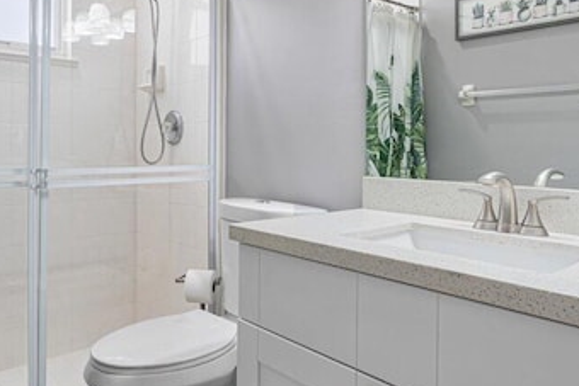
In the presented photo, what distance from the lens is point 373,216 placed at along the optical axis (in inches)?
59.9

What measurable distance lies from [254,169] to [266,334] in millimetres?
1024

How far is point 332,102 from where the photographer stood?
1.81 m

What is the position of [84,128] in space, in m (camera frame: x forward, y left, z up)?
(1.94, 0.83, 0.26)

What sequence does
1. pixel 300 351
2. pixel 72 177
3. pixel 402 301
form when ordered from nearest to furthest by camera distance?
pixel 402 301 < pixel 300 351 < pixel 72 177

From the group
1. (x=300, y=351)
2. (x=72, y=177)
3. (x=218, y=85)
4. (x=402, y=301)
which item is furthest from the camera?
(x=218, y=85)

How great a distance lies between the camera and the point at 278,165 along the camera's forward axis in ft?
6.67

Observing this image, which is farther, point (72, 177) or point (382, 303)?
point (72, 177)

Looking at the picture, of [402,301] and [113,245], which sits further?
[113,245]

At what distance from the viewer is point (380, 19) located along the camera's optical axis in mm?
1619

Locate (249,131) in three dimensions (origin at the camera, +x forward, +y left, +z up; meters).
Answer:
(2.16, 0.18, 0.27)

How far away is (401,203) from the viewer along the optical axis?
1.60 metres

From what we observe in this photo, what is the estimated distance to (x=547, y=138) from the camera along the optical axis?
131cm

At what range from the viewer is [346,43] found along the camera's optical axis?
175cm

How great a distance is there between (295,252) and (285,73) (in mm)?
1035

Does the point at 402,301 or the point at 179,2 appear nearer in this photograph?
the point at 402,301

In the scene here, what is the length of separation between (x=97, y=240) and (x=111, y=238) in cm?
7

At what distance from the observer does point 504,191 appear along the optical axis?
1.28m

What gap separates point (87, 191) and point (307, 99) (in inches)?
38.0

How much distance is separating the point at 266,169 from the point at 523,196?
1.02m

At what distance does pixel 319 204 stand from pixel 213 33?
97 cm

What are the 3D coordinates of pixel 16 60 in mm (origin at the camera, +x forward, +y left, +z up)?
(1719, 1005, 488)

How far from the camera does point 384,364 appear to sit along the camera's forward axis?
99cm
